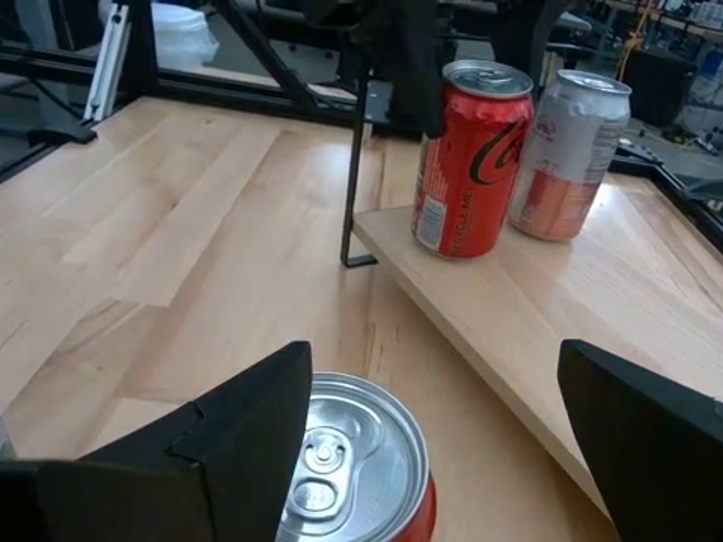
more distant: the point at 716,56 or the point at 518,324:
The point at 716,56
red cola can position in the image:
473,157
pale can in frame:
YES
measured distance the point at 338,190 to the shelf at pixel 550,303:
27 centimetres
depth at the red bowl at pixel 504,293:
No red bowl in view
